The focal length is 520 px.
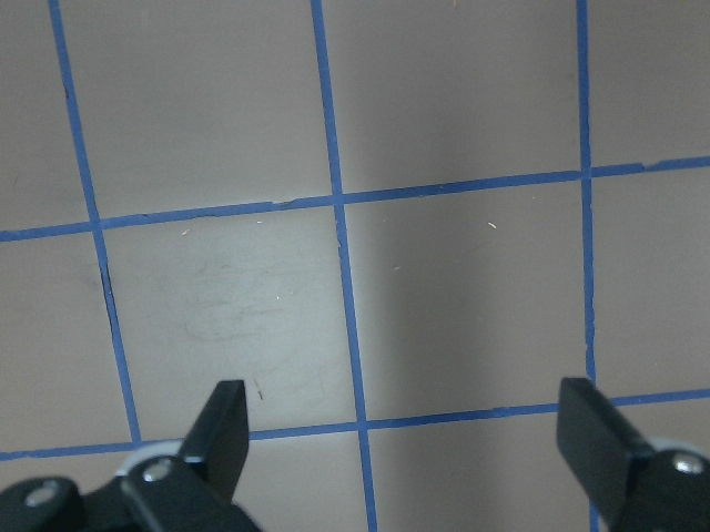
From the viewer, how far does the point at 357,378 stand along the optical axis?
53.8 cm

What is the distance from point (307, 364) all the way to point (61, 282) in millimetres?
261

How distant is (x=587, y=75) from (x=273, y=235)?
1.096 feet

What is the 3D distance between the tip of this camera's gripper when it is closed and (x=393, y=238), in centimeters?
35.9

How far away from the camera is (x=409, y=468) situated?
55.7 centimetres

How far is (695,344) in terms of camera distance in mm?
532

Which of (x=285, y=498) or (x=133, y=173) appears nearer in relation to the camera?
(x=133, y=173)

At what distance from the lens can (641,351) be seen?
53.3cm

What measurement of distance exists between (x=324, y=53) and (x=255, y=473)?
436 millimetres

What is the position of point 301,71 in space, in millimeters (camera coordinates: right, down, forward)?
(-59, -180, 484)

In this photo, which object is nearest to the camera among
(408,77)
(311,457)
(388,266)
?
(408,77)

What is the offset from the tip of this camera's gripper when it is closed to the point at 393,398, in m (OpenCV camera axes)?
(0.019, 0.102, 0.383)

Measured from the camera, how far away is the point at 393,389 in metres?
0.540

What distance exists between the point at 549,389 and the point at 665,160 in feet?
0.834

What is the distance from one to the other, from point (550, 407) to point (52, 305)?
20.61 inches

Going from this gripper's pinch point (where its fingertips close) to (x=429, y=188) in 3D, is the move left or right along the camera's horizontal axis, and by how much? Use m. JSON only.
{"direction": "right", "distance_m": 0.052}

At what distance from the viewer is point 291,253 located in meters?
0.515

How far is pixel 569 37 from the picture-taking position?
47.8 centimetres

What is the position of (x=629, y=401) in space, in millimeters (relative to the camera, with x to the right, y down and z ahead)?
(278, 145, 543)

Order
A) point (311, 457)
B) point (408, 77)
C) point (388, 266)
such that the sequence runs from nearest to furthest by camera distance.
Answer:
1. point (408, 77)
2. point (388, 266)
3. point (311, 457)

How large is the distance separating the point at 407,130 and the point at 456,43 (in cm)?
8.9

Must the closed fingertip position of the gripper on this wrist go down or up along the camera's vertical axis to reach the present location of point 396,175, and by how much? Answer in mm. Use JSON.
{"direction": "up", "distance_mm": 124}

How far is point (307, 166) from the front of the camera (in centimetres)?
50.0

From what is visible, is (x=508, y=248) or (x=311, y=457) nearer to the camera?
(x=508, y=248)

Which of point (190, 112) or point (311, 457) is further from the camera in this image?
point (311, 457)

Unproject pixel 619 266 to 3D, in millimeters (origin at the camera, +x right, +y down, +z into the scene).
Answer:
(255, 2, 517)

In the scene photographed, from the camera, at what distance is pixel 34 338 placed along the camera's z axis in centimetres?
53.1
